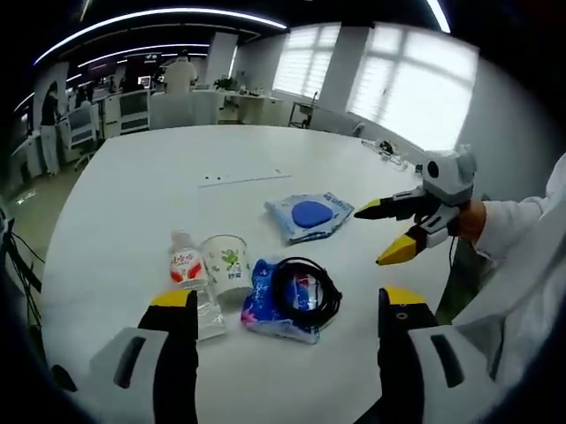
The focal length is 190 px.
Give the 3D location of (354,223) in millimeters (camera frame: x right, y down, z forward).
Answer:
(174, 36, 471)

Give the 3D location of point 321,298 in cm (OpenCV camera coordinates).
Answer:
(5.5, 14.6, 28.1)

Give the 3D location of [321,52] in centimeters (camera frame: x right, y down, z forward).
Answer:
(64.2, -303.2, 258.7)

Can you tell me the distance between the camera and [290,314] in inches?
9.01

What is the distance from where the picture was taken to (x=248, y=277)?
0.772 feet

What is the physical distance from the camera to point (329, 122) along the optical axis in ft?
5.177

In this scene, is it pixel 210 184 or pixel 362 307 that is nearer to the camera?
pixel 362 307

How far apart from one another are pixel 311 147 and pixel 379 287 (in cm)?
77.5

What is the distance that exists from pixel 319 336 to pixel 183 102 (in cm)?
126.1

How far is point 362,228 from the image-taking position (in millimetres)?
464

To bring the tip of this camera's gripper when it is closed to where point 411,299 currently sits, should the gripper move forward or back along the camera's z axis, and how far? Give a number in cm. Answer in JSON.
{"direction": "back", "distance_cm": 4.5}

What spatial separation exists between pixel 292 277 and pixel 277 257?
0.068 meters

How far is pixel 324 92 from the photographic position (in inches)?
109.80

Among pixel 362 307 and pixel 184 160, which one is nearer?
pixel 362 307

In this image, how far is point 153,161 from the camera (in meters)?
0.483

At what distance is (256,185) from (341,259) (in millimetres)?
294

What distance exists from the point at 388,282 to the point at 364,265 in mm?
68

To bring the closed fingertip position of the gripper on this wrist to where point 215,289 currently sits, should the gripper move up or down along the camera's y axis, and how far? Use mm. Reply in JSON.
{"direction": "down", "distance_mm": 52}

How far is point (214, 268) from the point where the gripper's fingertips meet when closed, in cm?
13.9

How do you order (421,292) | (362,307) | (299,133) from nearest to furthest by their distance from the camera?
(362,307) < (421,292) < (299,133)

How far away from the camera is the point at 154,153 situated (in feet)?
1.729

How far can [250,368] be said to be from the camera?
0.556ft

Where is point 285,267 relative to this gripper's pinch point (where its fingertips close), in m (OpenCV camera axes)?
(-0.002, 0.037, 0.152)

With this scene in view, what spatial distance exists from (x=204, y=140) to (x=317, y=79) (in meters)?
3.222

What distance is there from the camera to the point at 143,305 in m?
0.185

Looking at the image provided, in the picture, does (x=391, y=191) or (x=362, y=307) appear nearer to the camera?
(x=362, y=307)

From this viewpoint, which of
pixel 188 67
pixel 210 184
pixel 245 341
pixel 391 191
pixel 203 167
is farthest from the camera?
pixel 188 67
